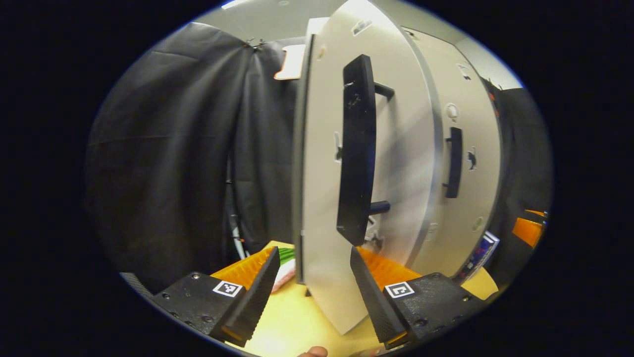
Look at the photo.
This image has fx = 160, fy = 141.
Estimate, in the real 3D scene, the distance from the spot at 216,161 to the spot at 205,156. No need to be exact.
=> The distance from the spot at 216,161 to the spot at 205,156 is 6 cm.
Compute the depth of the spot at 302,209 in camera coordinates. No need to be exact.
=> The camera is separated from the spot at 302,209 by 33 cm.
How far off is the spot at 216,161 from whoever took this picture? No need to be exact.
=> Relative to the camera, the spot at 216,161 sits at a depth of 56 cm.
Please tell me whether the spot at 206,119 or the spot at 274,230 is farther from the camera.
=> Of the pair the spot at 206,119 and the spot at 274,230, the one farther out is the spot at 274,230.
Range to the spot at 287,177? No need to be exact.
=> The distance from the camera to the spot at 287,177 comes out to 73 cm.
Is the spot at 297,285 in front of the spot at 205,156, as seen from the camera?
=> yes
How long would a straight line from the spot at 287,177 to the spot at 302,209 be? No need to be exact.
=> The Euclidean distance from the spot at 287,177 to the spot at 302,209 measures 43 cm.
